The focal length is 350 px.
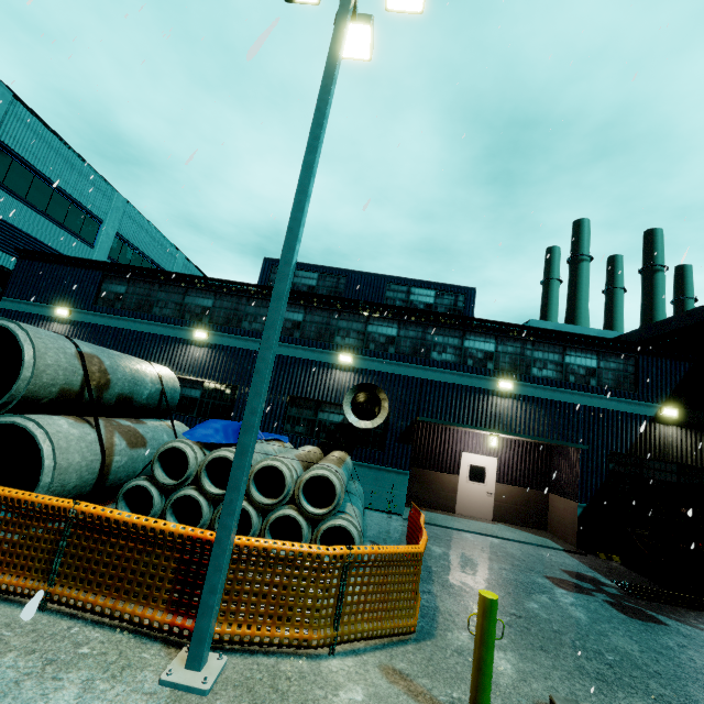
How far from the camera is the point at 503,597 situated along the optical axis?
23.5ft

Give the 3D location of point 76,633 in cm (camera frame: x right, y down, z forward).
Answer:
(-318, 324, 406)

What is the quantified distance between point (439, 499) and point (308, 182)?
13531 mm

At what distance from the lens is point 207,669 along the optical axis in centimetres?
378

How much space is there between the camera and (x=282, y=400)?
13656mm

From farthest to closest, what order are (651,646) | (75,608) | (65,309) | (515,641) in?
(65,309)
(651,646)
(515,641)
(75,608)

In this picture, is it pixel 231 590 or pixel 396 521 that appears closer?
pixel 231 590

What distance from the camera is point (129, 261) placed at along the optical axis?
84.8ft

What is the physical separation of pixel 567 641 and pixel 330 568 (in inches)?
178

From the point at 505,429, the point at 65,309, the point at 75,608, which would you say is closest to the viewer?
the point at 75,608

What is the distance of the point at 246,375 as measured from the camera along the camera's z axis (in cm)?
1391

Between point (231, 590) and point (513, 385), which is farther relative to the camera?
point (513, 385)

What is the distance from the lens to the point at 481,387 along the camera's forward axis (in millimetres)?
13469

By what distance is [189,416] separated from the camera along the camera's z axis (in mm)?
13719

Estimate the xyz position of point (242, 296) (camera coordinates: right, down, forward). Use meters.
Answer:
(-4.60, -2.33, 14.78)

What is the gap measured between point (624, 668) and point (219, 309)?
590 inches

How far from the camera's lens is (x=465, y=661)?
483cm

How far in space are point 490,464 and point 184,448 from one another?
12107 mm

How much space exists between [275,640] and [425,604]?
297cm

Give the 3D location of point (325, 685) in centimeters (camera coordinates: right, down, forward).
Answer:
(-30, 373, 394)

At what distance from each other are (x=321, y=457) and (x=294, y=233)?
30.9 ft

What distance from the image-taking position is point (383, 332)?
14.2m

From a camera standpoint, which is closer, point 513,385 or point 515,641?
point 515,641
